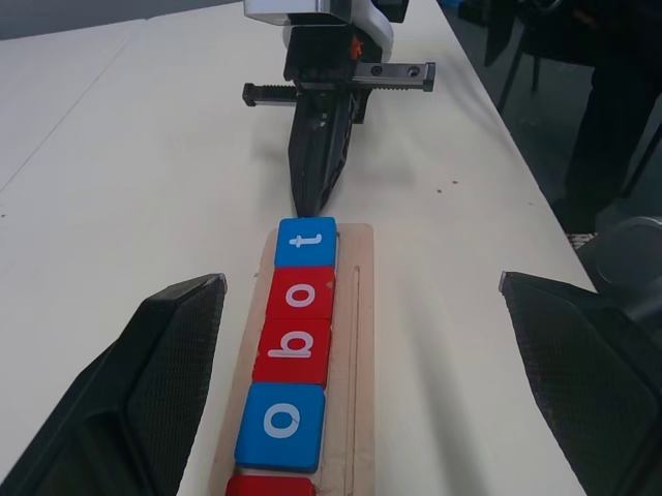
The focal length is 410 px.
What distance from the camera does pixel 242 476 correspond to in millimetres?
130

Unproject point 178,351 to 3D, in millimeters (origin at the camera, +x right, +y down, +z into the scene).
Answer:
(-28, 18, 73)

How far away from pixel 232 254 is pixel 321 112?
98 mm

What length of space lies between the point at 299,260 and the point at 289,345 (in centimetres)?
4.4

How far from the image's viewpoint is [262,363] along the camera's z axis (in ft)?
0.51

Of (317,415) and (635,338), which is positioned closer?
(635,338)

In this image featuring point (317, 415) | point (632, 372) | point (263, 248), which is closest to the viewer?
point (632, 372)

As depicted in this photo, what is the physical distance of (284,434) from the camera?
13.5 centimetres

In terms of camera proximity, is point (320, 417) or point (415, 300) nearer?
point (320, 417)

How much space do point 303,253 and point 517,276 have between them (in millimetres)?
111

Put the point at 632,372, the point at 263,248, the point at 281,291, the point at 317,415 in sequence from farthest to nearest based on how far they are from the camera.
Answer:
the point at 263,248 > the point at 281,291 > the point at 317,415 > the point at 632,372

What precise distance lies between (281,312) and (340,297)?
2.8cm

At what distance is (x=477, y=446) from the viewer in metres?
0.15

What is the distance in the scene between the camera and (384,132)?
1.000 feet

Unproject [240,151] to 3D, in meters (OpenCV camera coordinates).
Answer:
(-0.072, -0.081, 0.313)

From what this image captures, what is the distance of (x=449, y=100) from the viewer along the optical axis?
0.32 m

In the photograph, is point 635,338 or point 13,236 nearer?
point 635,338

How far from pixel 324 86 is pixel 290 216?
0.262ft

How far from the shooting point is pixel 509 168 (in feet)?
0.85

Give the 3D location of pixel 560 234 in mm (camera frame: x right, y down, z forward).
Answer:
(122, -11, 217)

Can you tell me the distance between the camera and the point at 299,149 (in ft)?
0.77

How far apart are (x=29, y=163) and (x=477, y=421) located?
410 mm

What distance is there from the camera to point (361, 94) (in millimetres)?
252
